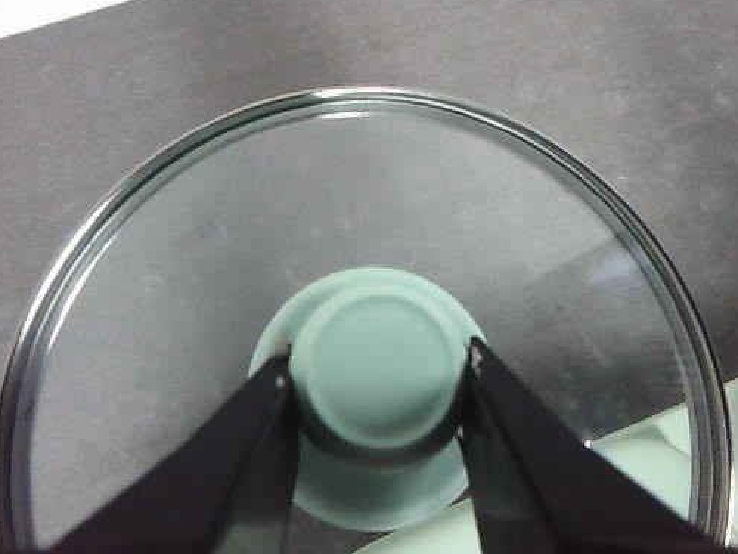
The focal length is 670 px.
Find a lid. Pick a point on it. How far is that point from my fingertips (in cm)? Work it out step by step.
Where the fingertips would meet: at (385, 364), depth: about 12.3 cm
Lid: at (583, 331), depth: about 37.1 cm
Forward = object depth - fingertip depth = 37.1 - 12.3 = 24.8 cm
Right of the fingertips: about 11.2 cm
Down from the fingertips: about 4.2 cm
Straight-line distance = sqrt(forward^2 + right^2 + down^2) = sqrt(24.8^2 + 11.2^2 + 4.2^2) = 27.5 cm
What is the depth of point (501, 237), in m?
0.385
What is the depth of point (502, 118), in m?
0.176
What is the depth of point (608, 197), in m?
0.169
